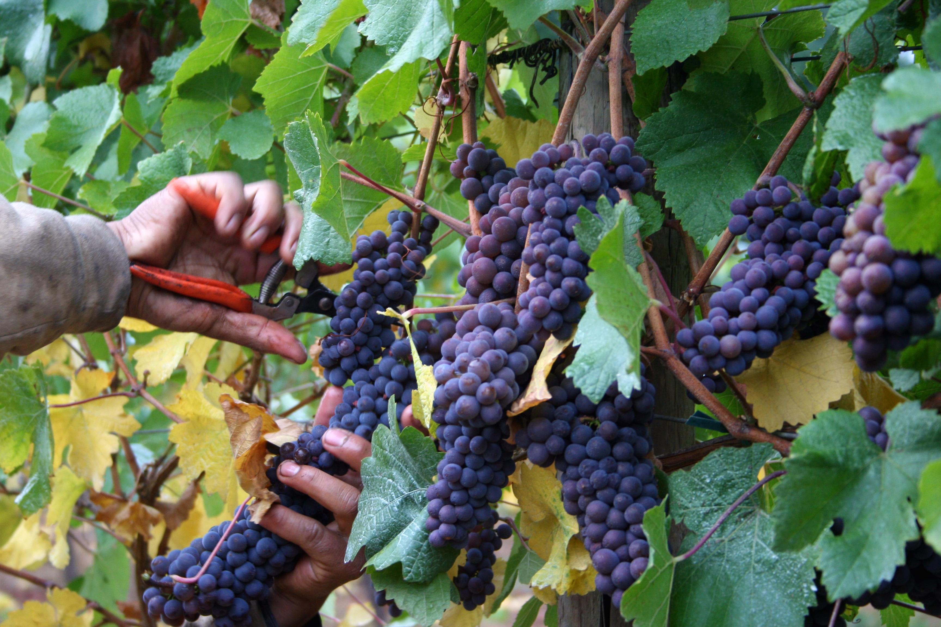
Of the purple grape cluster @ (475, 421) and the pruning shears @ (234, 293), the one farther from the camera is the pruning shears.
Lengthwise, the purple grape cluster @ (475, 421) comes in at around 146 mm.
